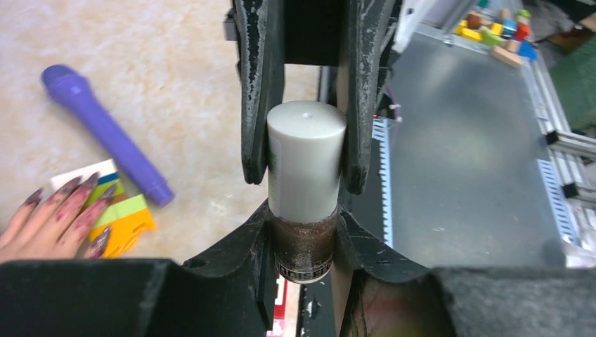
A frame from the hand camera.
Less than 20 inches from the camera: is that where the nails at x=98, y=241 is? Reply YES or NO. YES
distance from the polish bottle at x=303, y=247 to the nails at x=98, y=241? About 11.9 inches apart.
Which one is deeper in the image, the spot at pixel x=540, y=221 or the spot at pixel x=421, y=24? It would be the spot at pixel x=421, y=24.
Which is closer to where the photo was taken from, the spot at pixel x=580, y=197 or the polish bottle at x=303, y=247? The polish bottle at x=303, y=247.
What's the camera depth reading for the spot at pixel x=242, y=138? Roughly 3.4 inches from the viewpoint.
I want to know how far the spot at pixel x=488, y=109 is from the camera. Approximately 25.7 inches.
